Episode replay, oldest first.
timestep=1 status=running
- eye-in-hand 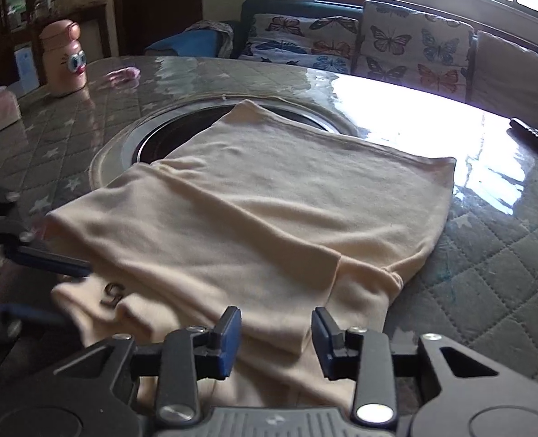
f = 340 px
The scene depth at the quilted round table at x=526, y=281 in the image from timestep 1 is 22.3 centimeters.
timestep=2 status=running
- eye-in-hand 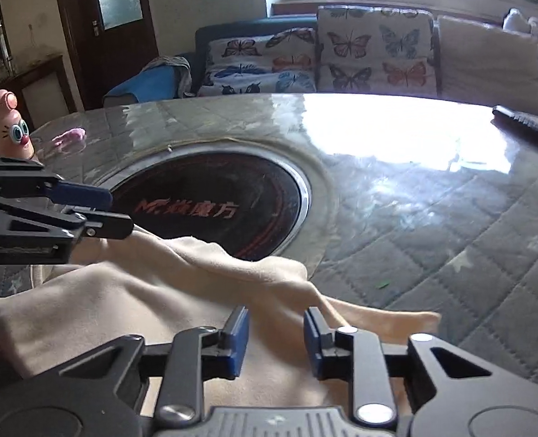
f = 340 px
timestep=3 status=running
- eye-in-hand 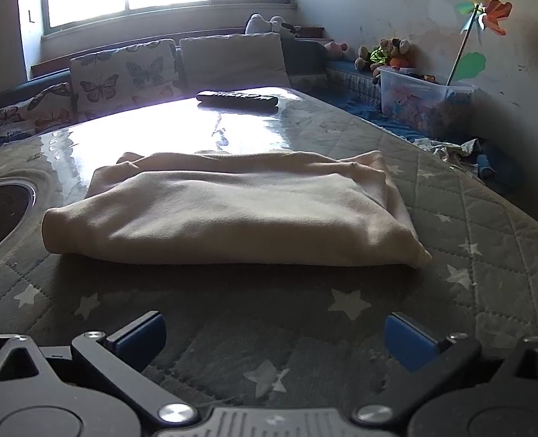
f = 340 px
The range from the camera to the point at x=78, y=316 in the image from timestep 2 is 16.8 centimeters.
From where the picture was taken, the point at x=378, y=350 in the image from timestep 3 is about 16.4 centimeters away.
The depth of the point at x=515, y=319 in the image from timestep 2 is 17.8 centimeters.
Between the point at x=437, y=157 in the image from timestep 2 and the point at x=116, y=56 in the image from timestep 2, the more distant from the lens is the point at x=116, y=56 in the image from timestep 2.
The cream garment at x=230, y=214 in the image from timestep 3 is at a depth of 22.4 centimeters.
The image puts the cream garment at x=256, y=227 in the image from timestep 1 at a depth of 24.1 centimeters.
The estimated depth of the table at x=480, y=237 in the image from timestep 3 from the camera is 24.6 centimeters.
